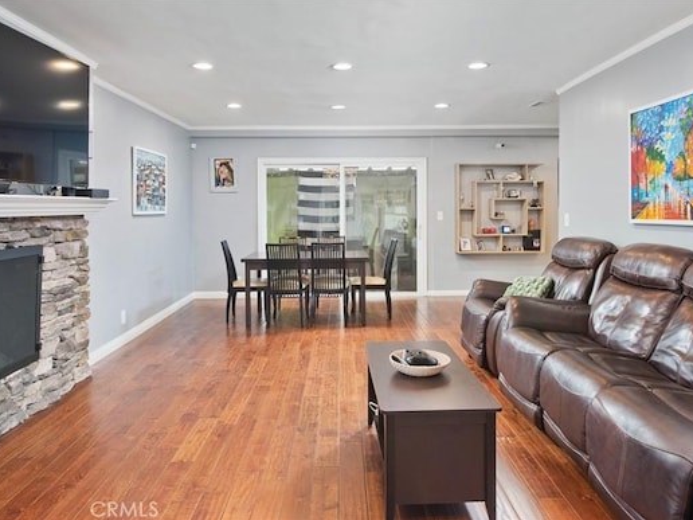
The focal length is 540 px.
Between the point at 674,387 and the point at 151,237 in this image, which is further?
the point at 151,237

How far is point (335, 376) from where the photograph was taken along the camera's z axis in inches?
164

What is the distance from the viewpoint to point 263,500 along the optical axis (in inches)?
93.7

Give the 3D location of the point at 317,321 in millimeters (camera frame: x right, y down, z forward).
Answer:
(-323, 705, 6232)

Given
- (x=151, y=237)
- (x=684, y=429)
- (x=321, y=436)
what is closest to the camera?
(x=684, y=429)

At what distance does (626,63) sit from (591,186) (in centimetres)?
104

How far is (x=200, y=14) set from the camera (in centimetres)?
326

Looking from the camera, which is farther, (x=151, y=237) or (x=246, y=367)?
(x=151, y=237)

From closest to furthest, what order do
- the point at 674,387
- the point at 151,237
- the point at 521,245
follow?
the point at 674,387, the point at 151,237, the point at 521,245

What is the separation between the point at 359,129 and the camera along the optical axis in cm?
755

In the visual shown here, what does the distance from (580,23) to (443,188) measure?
451 cm

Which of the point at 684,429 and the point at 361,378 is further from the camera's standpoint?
the point at 361,378

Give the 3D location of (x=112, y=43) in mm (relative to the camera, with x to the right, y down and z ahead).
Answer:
(-1599, -1481, 3822)

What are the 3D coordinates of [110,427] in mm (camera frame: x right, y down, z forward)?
(-1362, 974, 3245)

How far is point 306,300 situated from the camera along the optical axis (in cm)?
610

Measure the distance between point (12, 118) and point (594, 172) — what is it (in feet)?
13.7

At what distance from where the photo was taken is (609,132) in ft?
14.0

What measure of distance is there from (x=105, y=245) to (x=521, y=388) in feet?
12.1

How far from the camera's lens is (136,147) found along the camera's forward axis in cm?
566

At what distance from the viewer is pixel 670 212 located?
3465 mm

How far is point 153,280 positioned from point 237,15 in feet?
12.2

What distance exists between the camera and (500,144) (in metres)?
7.70

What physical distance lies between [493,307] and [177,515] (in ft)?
9.07
